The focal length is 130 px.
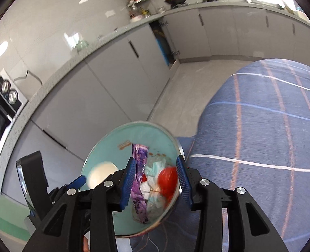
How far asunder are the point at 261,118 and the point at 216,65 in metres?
1.52

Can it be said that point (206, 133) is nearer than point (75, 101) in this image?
Yes

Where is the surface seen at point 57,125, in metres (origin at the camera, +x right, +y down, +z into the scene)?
(-0.447, -0.003, 0.456)

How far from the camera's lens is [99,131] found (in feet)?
2.21

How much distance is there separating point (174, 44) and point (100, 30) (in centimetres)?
96.2

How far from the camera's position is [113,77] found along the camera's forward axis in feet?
2.35

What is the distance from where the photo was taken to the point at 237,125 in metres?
0.15

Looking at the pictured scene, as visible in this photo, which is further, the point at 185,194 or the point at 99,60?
the point at 99,60

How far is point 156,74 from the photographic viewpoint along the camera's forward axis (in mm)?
1133

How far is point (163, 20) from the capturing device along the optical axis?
3.773 ft

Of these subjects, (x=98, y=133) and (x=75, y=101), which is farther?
(x=98, y=133)

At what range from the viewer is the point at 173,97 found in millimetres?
1229

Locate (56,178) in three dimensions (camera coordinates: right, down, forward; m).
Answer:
(-0.485, 0.258, 0.441)

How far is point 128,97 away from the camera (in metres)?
0.85

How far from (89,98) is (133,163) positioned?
0.61m

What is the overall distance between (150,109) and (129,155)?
2.644 feet

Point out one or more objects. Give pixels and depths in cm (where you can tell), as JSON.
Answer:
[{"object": "bin", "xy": [115, 145], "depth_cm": 29.7}, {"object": "blue checked cloth", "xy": [258, 137], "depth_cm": 12.4}, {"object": "cup", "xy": [101, 175]}, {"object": "red bag", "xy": [167, 182], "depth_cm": 22.9}]

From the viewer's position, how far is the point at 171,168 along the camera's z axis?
244 mm
